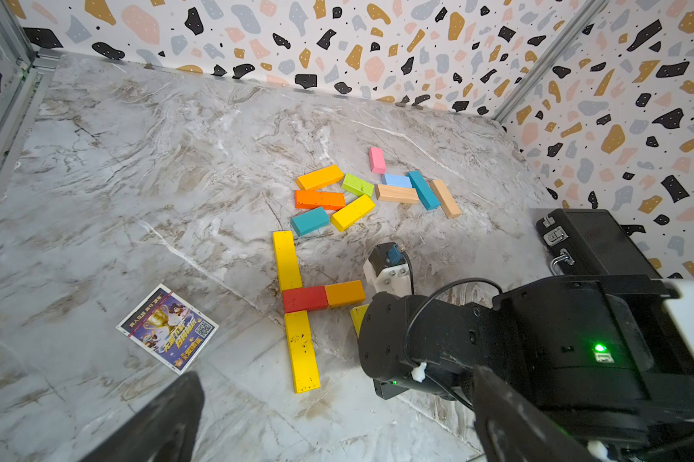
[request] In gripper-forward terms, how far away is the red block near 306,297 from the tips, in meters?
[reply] Around 0.235 meters
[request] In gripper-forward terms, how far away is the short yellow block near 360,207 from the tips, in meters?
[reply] Around 0.394 meters
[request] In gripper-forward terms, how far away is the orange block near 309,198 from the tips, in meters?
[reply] Around 0.379 meters
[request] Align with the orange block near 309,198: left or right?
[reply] Left
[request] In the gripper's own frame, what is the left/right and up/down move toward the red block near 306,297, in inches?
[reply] 1.6 inches to the left; 6.4 inches down
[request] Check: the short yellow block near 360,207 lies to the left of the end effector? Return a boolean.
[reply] False
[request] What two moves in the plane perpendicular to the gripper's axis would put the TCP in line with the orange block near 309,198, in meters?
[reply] 0.045 meters to the left; 0.079 meters down
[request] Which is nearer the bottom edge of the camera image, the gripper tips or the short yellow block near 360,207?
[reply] The gripper tips
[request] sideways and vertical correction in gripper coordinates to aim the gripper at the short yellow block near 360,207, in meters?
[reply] 0.045 meters to the right; 0.100 meters down
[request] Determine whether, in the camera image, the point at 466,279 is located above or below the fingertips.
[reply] Above
